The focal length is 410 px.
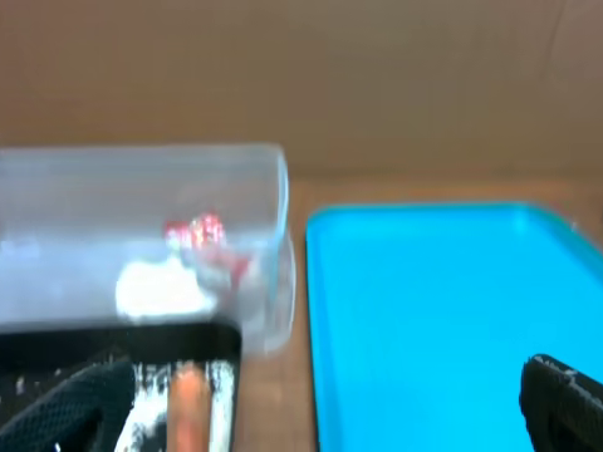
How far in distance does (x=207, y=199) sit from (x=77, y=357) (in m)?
0.20

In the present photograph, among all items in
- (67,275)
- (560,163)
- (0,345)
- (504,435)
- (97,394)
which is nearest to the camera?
(97,394)

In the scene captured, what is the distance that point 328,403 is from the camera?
10.89 inches

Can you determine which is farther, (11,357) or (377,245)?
(377,245)

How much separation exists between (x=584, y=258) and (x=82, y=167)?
53.3cm

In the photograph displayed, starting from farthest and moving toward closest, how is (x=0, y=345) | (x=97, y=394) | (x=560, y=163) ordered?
(x=560, y=163)
(x=0, y=345)
(x=97, y=394)

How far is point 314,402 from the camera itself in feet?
0.93

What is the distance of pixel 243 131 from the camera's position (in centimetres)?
59.2

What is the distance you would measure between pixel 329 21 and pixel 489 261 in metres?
0.35

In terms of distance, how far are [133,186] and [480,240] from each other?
1.271 feet

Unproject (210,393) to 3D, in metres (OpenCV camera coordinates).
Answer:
(-0.058, 0.108, 0.267)

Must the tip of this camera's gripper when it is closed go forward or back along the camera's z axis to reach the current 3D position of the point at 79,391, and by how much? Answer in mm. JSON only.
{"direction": "back", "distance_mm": 17}

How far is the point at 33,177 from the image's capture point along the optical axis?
1.406 ft

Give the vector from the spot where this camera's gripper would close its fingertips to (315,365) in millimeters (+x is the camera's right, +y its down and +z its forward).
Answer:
(5, 67, 200)

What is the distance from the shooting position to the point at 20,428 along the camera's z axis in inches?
2.55

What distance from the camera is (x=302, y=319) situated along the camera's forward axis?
0.36 meters

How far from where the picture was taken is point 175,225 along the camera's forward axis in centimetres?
42.8

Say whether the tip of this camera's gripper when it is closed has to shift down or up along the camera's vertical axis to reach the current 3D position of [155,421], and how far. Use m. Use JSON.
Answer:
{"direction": "down", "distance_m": 0.094}

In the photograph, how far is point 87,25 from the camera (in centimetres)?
53.3

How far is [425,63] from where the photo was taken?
21.10 inches

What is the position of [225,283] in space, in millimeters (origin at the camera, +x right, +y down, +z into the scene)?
(-53, 40, 294)

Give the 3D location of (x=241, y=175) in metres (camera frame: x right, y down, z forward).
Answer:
(-0.062, -0.053, 0.435)

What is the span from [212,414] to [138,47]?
0.47 m

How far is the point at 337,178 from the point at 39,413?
566 mm

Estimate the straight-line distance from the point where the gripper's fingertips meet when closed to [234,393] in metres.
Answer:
0.21

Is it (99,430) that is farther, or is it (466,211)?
(466,211)
